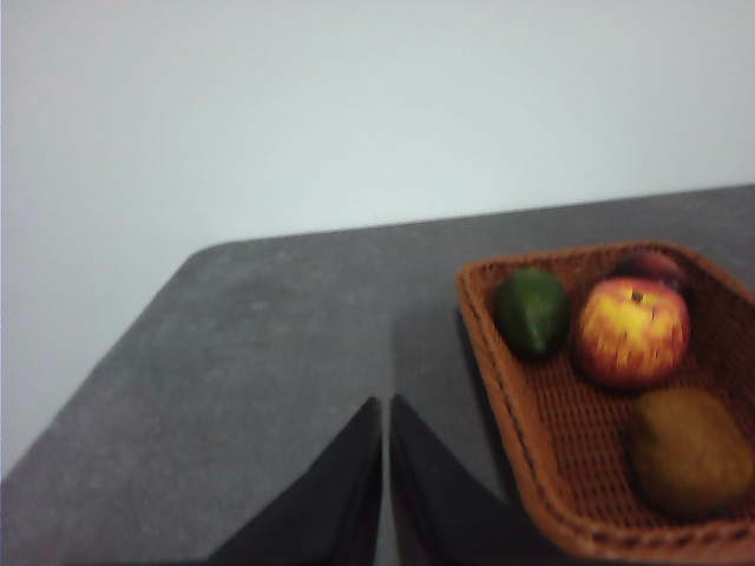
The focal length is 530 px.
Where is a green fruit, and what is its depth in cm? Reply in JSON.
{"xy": [531, 301], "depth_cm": 39.4}
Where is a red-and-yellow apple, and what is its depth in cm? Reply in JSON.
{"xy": [632, 327], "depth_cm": 33.2}
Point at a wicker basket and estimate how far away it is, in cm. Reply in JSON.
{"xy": [559, 423], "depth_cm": 34.5}
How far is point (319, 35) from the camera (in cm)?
63.6
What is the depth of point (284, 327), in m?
0.523
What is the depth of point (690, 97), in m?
0.688
